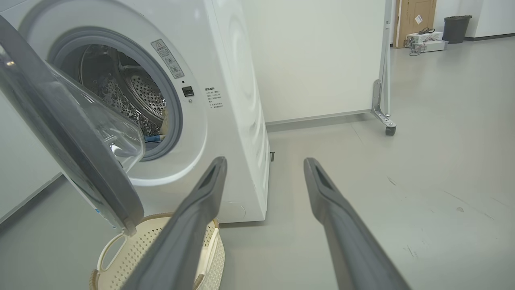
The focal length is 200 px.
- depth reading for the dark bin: 204 centimetres
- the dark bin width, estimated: 25 centimetres
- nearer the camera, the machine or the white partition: the machine
